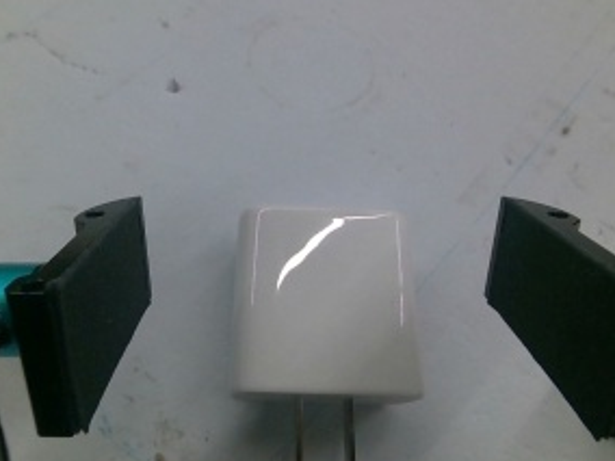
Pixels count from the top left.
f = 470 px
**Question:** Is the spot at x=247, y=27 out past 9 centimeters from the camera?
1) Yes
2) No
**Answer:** 1)

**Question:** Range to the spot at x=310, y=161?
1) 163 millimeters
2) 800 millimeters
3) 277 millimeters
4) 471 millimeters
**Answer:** 1)

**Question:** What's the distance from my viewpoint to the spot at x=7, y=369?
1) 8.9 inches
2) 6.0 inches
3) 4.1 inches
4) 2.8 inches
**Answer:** 3)

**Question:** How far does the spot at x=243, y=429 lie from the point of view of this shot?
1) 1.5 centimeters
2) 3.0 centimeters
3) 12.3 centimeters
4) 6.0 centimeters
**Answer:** 3)

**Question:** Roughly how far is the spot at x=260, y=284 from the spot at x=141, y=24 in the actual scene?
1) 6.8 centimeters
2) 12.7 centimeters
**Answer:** 2)

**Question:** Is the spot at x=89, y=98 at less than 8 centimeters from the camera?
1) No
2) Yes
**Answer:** 1)

